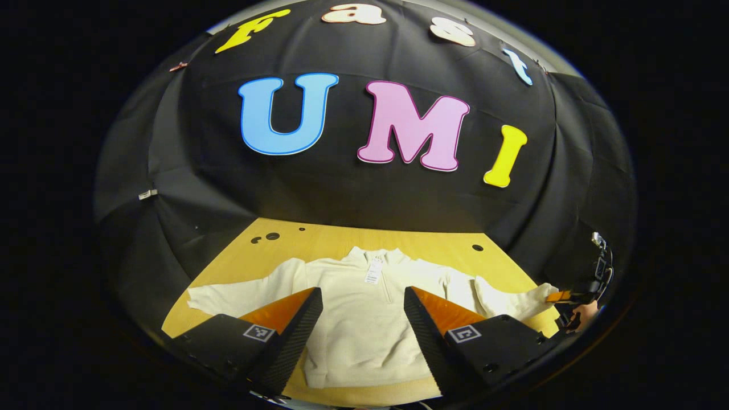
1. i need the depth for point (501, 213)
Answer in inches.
27.8
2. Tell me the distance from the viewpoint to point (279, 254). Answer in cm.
54.3
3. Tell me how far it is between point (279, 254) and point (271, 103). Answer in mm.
556
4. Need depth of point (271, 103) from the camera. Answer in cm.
42.5
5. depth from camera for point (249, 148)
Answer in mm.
509
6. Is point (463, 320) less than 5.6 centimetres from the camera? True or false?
false
